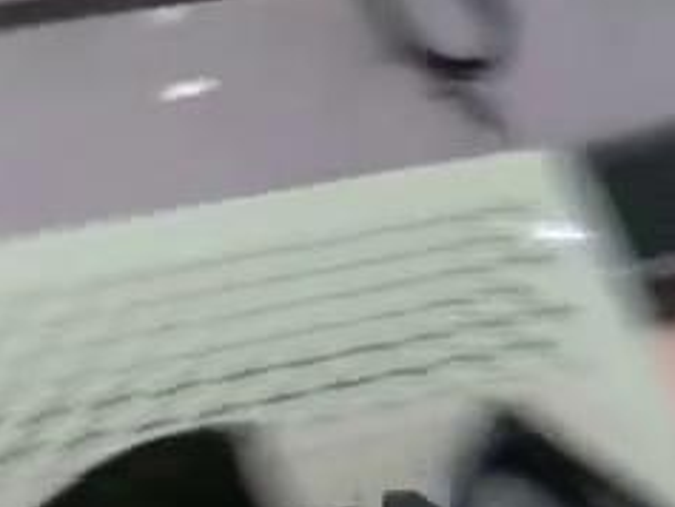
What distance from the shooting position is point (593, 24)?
5.658 feet

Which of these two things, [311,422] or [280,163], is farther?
[280,163]

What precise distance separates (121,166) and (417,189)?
49.28 inches

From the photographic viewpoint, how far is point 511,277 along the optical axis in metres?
0.245

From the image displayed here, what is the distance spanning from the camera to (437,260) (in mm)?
245

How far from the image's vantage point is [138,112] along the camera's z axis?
4.966ft

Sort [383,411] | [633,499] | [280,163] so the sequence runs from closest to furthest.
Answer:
[633,499] < [383,411] < [280,163]

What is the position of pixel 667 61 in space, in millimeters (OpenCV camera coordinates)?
(571, -329, 1693)

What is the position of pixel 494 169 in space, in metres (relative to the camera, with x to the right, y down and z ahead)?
(0.043, -0.023, 0.263)

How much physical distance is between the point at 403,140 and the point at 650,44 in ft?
1.684

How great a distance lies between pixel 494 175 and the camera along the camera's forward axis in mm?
262

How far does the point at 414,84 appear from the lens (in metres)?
1.606

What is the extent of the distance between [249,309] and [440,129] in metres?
1.353

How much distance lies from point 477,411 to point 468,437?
0.025m

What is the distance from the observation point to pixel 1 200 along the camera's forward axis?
138.7cm

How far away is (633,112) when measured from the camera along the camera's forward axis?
1614 mm

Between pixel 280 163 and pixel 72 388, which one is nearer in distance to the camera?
pixel 72 388

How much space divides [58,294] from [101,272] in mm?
12

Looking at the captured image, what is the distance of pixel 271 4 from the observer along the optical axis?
1.679 metres

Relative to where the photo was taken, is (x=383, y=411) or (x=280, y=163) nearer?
(x=383, y=411)

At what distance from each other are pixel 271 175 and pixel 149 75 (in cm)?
28.9

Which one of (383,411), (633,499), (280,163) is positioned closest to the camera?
(633,499)

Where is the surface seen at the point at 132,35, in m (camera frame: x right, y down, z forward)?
(-0.353, -0.369, 1.607)
